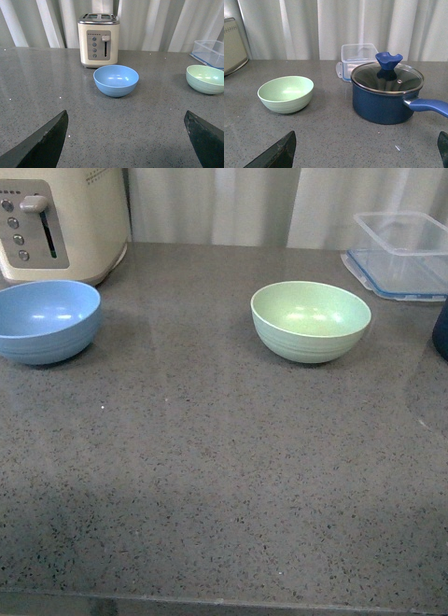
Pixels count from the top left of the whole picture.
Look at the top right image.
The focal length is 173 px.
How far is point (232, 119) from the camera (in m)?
0.412
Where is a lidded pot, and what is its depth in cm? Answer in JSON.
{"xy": [386, 97], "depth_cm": 34.9}
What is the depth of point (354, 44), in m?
0.747
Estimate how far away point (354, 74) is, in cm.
41.7
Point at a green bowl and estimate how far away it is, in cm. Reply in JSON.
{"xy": [286, 94], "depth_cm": 48.7}
